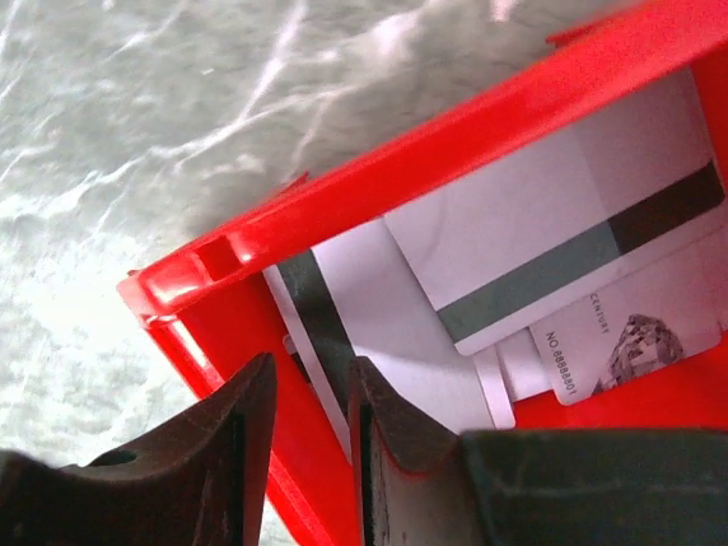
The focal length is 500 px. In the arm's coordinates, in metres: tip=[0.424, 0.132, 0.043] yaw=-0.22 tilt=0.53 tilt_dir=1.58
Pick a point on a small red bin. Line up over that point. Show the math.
Small red bin: at (169, 293)
Going straight down, the gripper lands at: (328, 333)
Error right in the picture: about -0.030 m
Error up in the picture: about 0.029 m
Picture right, in the arm's axes = (cos(yaw), sin(yaw)) = (cos(-0.22), sin(-0.22)) = (0.976, -0.218)
Picture up, in the arm's axes = (-sin(yaw), cos(yaw)) = (0.218, 0.976)
Move = error right * picture right + error up * picture up = -0.030 * (0.976, -0.218) + 0.029 * (0.218, 0.976) = (-0.023, 0.035) m
Goal = tip + move = (0.424, 0.132) + (-0.023, 0.035) = (0.401, 0.167) m
Distance to move = sqrt((-0.023)^2 + 0.035^2) = 0.042 m
Lined up already (within 0.02 m)? 0.042 >= 0.02, so no
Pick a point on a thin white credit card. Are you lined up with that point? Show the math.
Thin white credit card: at (653, 318)
Going straight down, the gripper lands at: (328, 333)
Error right in the picture: about 0.099 m
Error up in the picture: about 0.012 m
Picture right, in the arm's axes = (cos(yaw), sin(yaw)) = (cos(-0.22), sin(-0.22)) = (0.976, -0.218)
Picture up, in the arm's axes = (-sin(yaw), cos(yaw)) = (0.218, 0.976)
Move = error right * picture right + error up * picture up = 0.099 * (0.976, -0.218) + 0.012 * (0.218, 0.976) = (0.099, -0.010) m
Goal = tip + move = (0.424, 0.132) + (0.099, -0.010) = (0.523, 0.122) m
Distance to move = sqrt(0.099^2 + (-0.010)^2) = 0.100 m
Lined up (within 0.02 m)? 0.100 >= 0.02, so no
